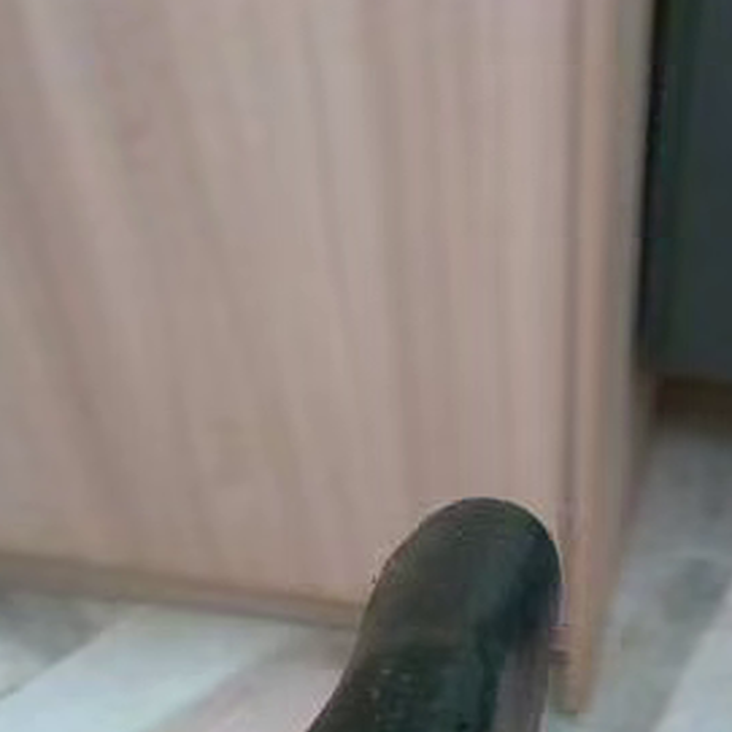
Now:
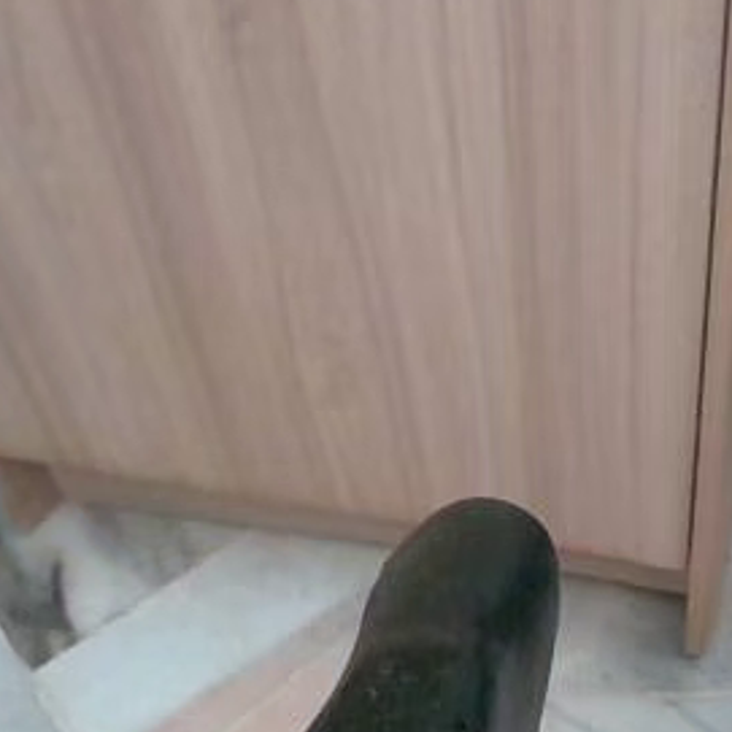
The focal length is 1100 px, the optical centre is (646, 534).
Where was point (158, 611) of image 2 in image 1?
[50, 686]
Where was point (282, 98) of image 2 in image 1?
[177, 202]
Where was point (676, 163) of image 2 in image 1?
[539, 261]
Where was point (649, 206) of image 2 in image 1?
[516, 298]
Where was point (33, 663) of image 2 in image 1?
out of view
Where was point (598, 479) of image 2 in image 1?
hidden
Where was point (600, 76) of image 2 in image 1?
[468, 186]
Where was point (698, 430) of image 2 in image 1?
[570, 500]
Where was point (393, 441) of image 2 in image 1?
[284, 516]
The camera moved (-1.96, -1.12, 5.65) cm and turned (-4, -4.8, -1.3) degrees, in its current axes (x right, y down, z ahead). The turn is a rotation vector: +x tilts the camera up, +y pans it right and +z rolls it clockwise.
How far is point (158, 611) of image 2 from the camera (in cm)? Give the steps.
Match in image 1: (50, 686)
Lens distortion: small
With the camera's turn undone = (50, 686) rotated by (4, 4.8, 1.3) degrees = (165, 592)
Disparity in y = 592 - 611 = -19 px
Pixels from centre = 592 - 534 = 58 px
Depth = (focal length * move down - pixels from centre * move ahead) / disparity = (1100 * (-1.12) - 58 * 5.65) / (-19) = (-1232 - 327.7) / (-19) = -1559.7 / (-19) = 82.1 cm
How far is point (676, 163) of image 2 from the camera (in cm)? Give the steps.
Match in image 1: (539, 261)
Lens distortion: small
With the camera's turn undone = (539, 261) rotated by (4, 4.8, 1.3) degrees = (637, 178)
Disparity in x = 637 - 676 = -39 px
Pixels from centre = 637 - 646 = -9 px
Depth = (focal length * move right - pixels from centre * move ahead) / disparity = (1100 * (-1.96) - (-9) * 5.65) / (-39) = (-2156 - (-50.85)) / (-39) = -2105.15 / (-39) = 54.0 cm
